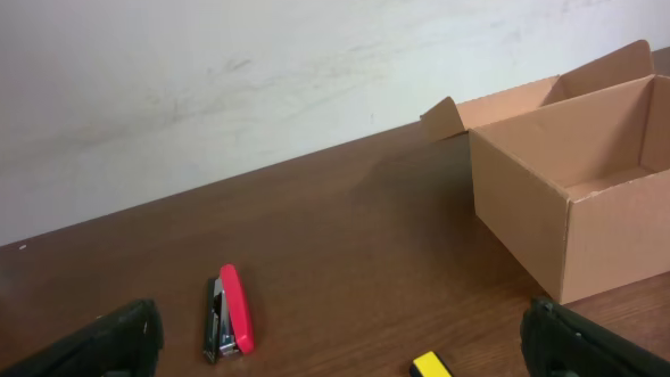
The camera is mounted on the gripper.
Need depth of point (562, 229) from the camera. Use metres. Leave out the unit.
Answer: 0.241
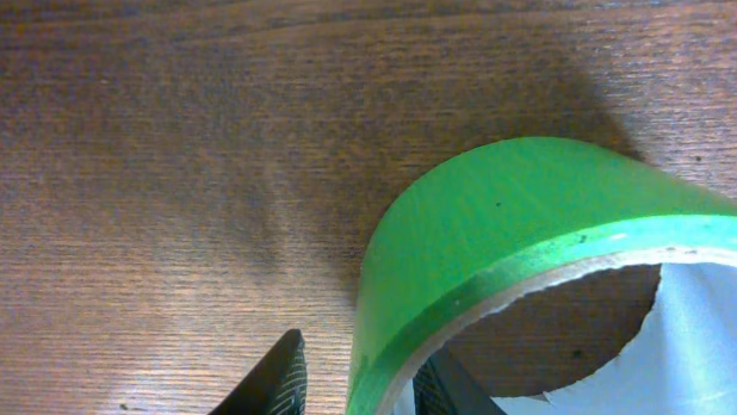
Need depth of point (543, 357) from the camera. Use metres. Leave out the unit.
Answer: 0.117
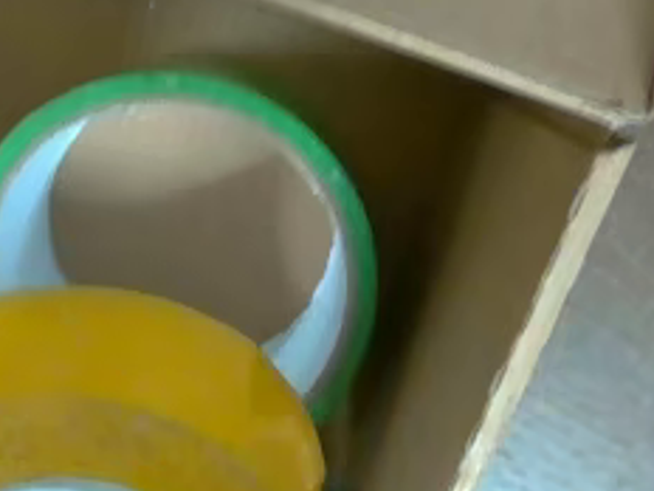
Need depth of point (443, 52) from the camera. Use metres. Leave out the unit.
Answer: 0.135
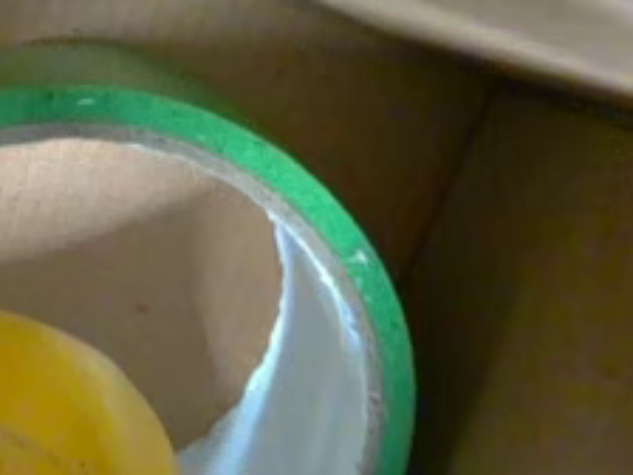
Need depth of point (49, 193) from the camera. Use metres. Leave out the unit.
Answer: 0.153
